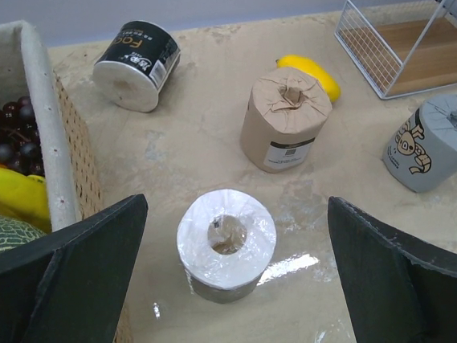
Where along the depth axis is the yellow fruit at [329, 82], counting from the camera, in centimetres? Use a full sentence. The distance from the camera to the yellow fruit at [329, 82] comes out to 52.3 cm.
4 cm wide hole, the tan roll at [290, 106] pass or not no
The grey roll at [450, 130] to the wooden board at [445, 58], how far, in centimetres? Reply in plain English. Straight-line distance, the grey roll at [450, 130] to the wooden board at [445, 58]: 33.1 cm.
Quick one: the grey roll at [450, 130] or the wooden board at [445, 58], which is farther out from the camera? Use a full sentence. Out of the wooden board at [445, 58] and the grey roll at [450, 130], the one further from the camera is the wooden board.
